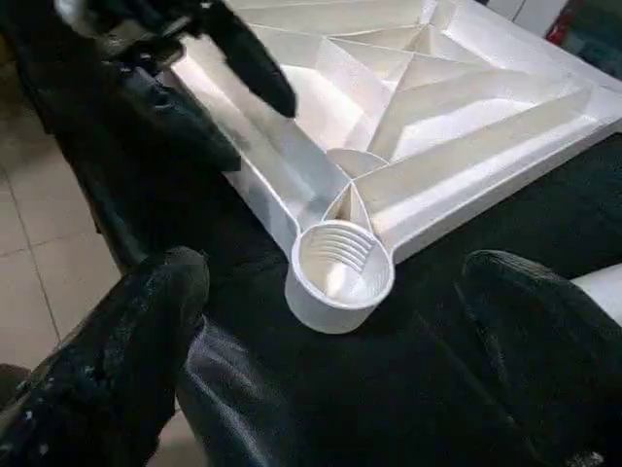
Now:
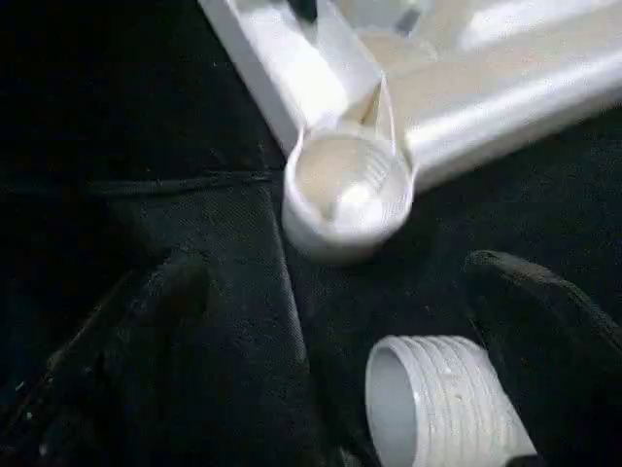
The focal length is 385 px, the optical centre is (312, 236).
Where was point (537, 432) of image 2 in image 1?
on the gripper
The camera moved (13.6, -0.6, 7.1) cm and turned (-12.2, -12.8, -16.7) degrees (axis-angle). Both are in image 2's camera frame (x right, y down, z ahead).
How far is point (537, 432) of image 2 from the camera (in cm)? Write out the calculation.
Match in image 1: it moves with the camera, so can't triangulate
Depth by eye ≈ 6.8 cm
